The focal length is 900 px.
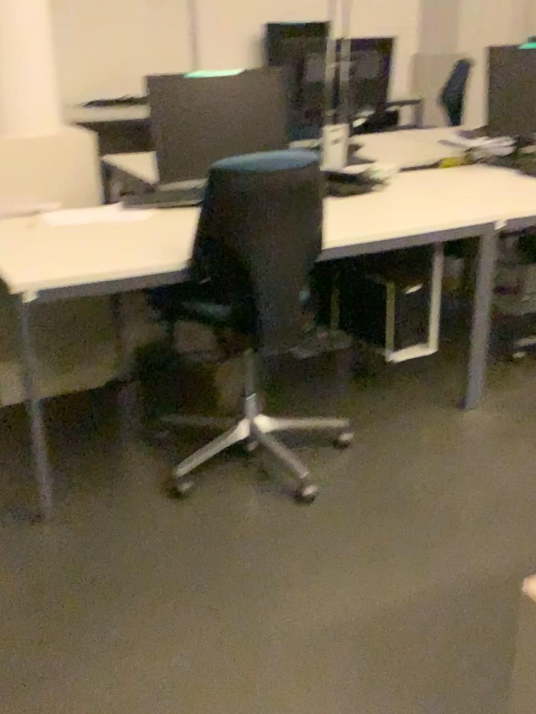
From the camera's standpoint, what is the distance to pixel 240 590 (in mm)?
2308

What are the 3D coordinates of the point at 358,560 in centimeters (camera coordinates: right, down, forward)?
(24, 55, 242)

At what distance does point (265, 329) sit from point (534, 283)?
7.03 feet

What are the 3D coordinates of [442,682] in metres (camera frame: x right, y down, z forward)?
(0.39, 0.73, 1.98)

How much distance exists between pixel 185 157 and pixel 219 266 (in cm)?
72

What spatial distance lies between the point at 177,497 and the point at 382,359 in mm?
1124

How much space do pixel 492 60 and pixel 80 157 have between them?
178 centimetres

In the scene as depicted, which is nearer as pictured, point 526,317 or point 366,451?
point 366,451

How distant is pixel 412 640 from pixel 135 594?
71 cm

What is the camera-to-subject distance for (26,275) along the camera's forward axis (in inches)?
98.3

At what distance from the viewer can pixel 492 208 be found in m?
3.14

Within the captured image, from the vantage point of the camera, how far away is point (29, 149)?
3.16 meters

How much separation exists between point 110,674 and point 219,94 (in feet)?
6.68

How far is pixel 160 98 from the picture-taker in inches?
124

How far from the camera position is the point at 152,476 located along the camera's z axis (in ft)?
9.44

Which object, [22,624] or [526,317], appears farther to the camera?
[526,317]

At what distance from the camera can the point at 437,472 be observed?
2.86 metres

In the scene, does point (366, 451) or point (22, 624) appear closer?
point (22, 624)

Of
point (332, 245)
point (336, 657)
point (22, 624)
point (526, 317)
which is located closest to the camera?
point (336, 657)

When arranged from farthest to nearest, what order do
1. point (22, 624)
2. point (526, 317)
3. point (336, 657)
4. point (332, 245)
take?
point (526, 317) → point (332, 245) → point (22, 624) → point (336, 657)

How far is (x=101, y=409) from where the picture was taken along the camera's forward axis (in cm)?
336

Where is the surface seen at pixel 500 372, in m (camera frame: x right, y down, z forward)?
(0.95, 0.06, 3.64)

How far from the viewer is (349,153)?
151 inches
